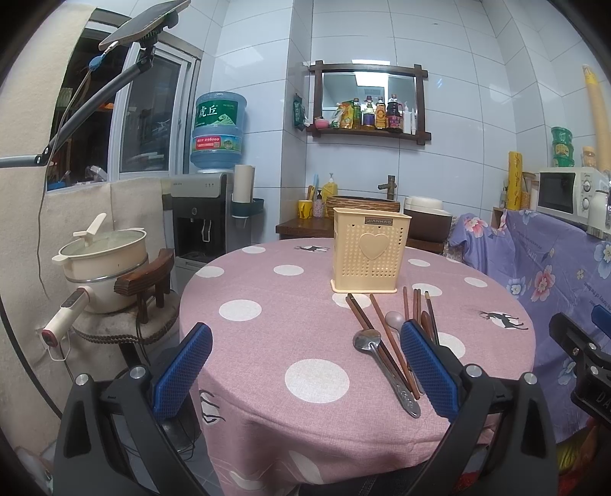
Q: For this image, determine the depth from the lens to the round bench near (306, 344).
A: Close to 29.1 centimetres.
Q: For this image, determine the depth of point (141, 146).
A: Close to 85.4 centimetres.
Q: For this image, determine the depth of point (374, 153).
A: Close to 130.9 centimetres.
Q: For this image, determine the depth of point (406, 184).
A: Close to 130.5 centimetres.
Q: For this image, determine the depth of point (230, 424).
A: Close to 19.1 centimetres.
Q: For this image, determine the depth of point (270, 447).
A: Close to 17.6 centimetres.
